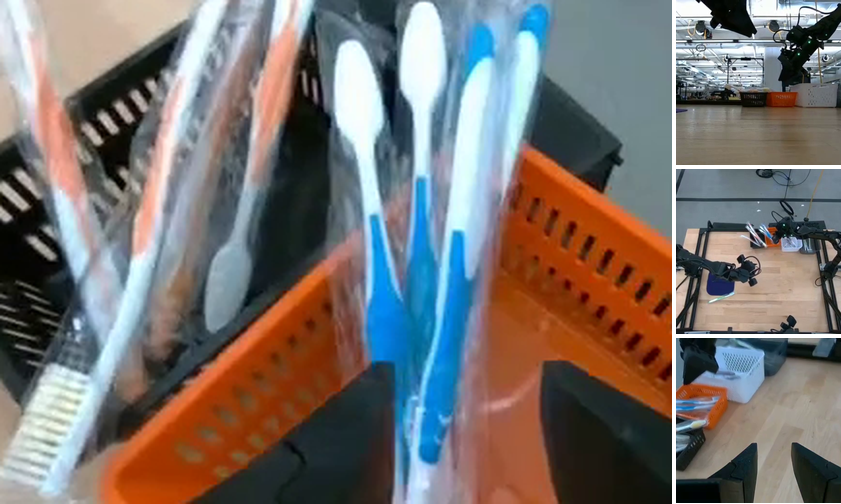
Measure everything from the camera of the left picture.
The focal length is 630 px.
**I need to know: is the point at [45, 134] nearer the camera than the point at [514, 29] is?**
no

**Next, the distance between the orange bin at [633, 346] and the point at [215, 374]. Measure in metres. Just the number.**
0.134

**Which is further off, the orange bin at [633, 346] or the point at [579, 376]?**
orange bin at [633, 346]

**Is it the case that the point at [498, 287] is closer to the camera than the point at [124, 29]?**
yes

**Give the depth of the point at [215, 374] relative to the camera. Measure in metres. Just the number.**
0.169

